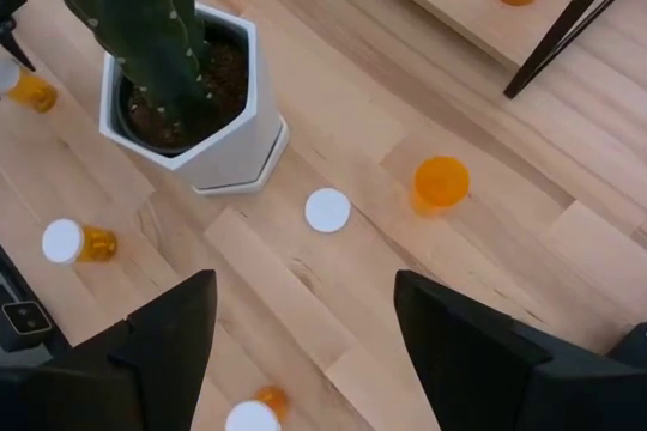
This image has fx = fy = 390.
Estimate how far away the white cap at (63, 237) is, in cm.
39.0
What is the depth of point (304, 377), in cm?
37.6
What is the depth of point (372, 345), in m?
0.366
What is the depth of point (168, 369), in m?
0.069
